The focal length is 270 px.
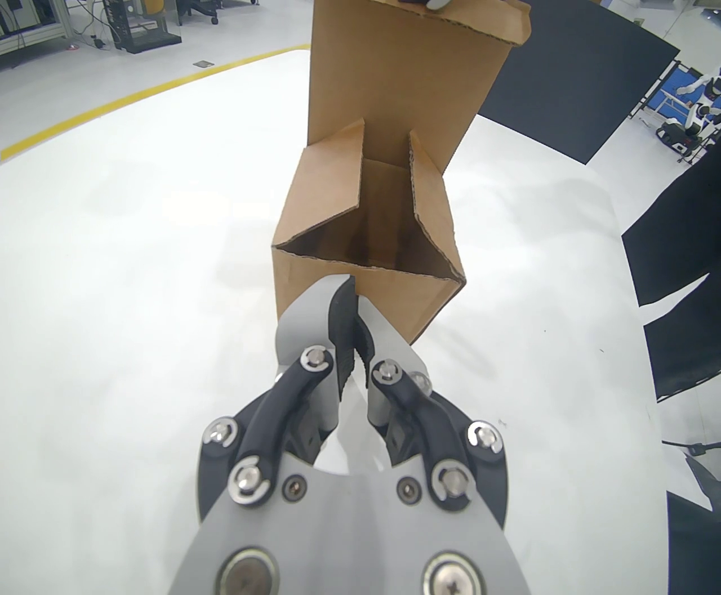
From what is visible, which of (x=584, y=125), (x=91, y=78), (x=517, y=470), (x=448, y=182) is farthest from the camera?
(x=91, y=78)

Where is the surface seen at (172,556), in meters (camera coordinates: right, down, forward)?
(-0.079, 0.113, 0.109)

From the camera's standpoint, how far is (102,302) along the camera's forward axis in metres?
0.166

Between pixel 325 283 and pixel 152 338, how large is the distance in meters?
0.126

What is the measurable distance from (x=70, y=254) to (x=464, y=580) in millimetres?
272

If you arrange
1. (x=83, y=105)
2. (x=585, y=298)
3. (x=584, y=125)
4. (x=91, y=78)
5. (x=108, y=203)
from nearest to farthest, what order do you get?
(x=108, y=203)
(x=585, y=298)
(x=584, y=125)
(x=83, y=105)
(x=91, y=78)

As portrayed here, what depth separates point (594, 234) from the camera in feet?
1.031

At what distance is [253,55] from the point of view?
2155 millimetres

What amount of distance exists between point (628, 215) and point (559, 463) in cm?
269.9

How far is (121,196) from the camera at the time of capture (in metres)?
0.215

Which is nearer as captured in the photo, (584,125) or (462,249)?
(462,249)

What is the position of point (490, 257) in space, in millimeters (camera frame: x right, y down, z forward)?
(132, -42, 254)

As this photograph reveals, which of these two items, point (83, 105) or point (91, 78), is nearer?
point (83, 105)

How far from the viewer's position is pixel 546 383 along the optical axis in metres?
0.188

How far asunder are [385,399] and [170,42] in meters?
3.298

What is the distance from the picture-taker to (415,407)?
0.252ft

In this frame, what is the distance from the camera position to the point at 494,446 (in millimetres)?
73

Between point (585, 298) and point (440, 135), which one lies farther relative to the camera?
point (585, 298)

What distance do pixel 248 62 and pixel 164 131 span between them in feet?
8.426

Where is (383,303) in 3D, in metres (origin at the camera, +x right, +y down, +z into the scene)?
(0.015, 0.001, 0.126)

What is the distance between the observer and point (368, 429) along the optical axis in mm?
153

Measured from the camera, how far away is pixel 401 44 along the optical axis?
108 mm

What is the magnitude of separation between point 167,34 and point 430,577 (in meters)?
3.360
